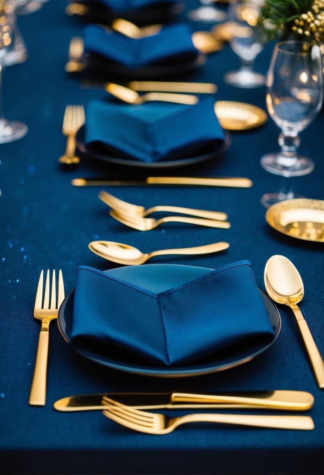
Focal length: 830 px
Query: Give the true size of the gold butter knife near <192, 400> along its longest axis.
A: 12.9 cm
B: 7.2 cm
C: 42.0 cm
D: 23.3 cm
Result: D
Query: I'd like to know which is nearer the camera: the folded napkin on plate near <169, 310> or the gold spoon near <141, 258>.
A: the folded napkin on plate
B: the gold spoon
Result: A
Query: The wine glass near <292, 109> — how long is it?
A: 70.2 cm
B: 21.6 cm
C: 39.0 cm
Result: B
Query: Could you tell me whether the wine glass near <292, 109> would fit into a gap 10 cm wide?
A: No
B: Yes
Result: B
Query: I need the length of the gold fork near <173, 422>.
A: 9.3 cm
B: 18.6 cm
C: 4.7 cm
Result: B
